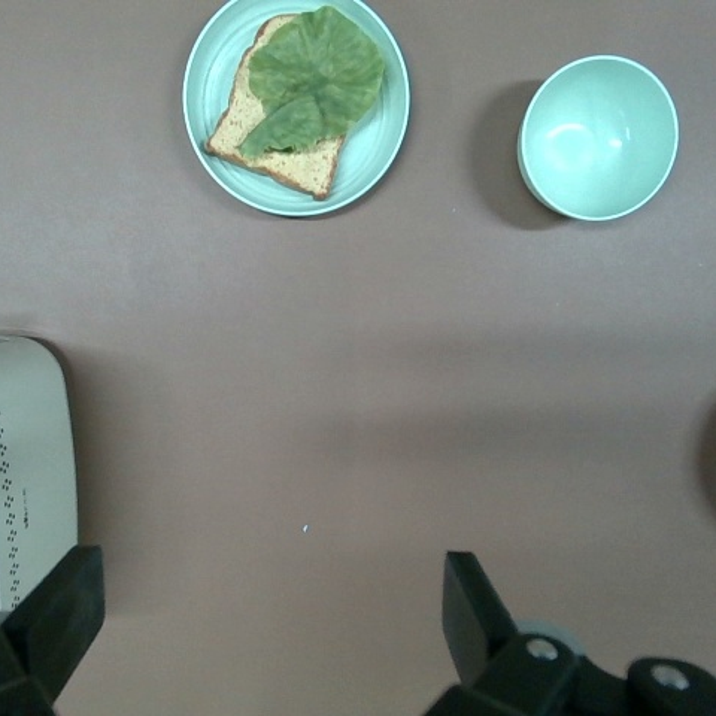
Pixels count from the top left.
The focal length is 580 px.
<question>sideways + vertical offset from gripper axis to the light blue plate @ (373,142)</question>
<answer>In the wrist camera view, aligning the jaws with the light blue plate @ (373,142) takes a move of 6.6 centimeters to the right and 22.9 centimeters up.</answer>
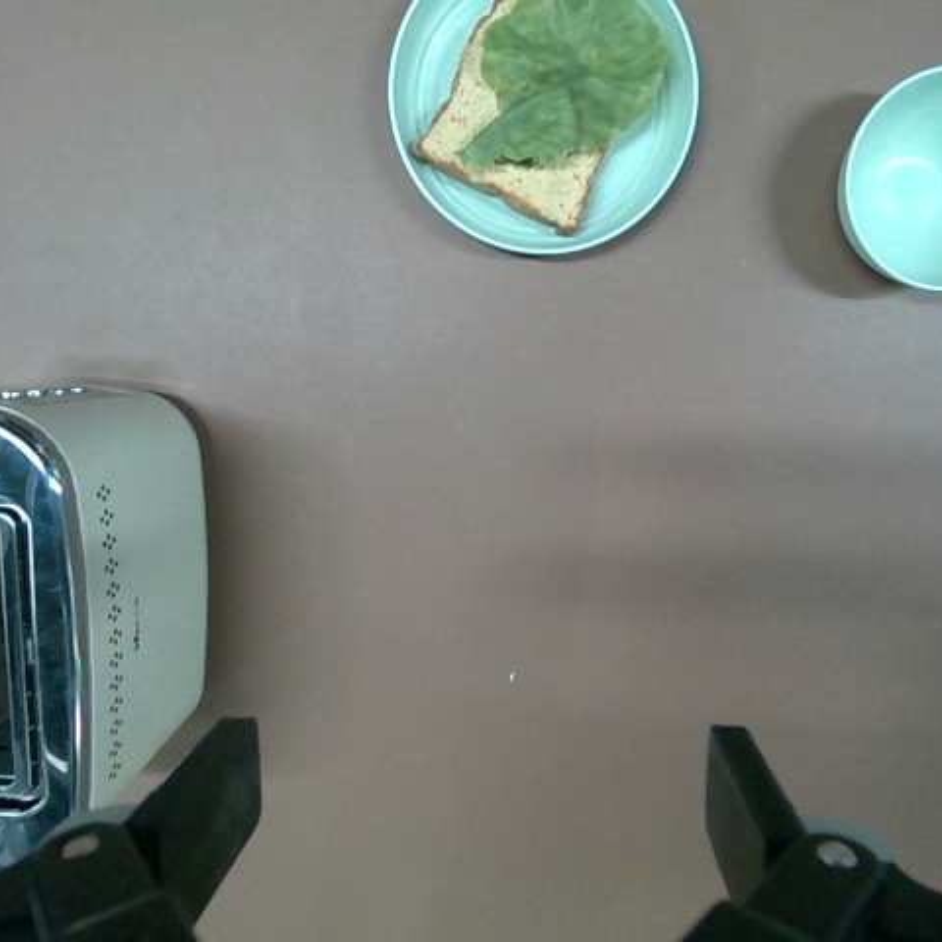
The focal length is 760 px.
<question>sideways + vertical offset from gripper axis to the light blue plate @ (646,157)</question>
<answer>In the wrist camera view, aligning the jaws with the light blue plate @ (646,157) takes a move of 8.5 centimeters to the right and 24.4 centimeters up.</answer>
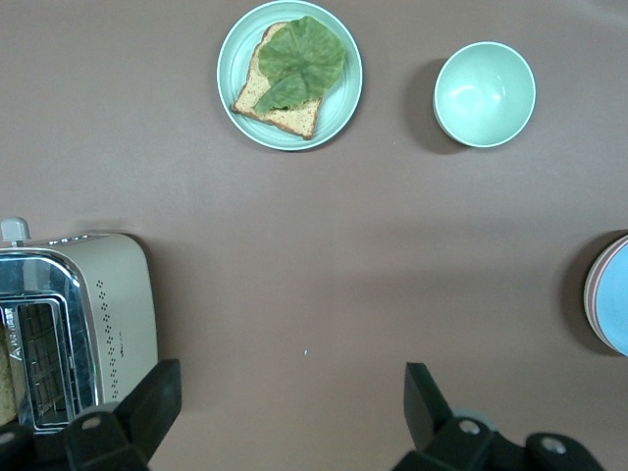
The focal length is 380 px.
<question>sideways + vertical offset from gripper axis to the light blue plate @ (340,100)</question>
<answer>In the wrist camera view, aligning the jaws with the light blue plate @ (340,100) takes a move of 4.3 centimeters to the right and 22.4 centimeters up.</answer>
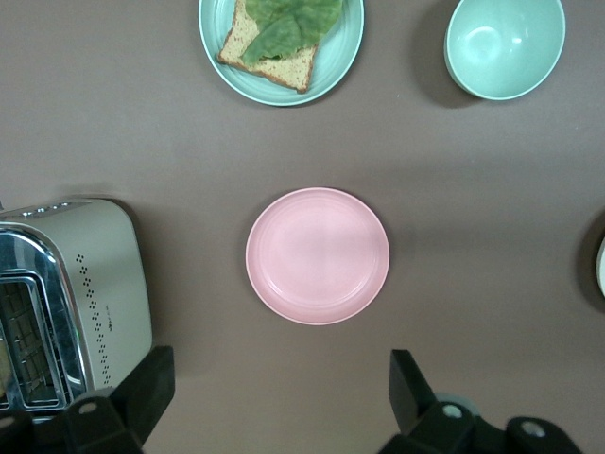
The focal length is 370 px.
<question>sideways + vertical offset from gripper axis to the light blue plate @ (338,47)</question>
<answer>In the wrist camera view, aligning the jaws with the light blue plate @ (338,47) takes a move of 5.1 centimeters to the right and 26.3 centimeters up.</answer>
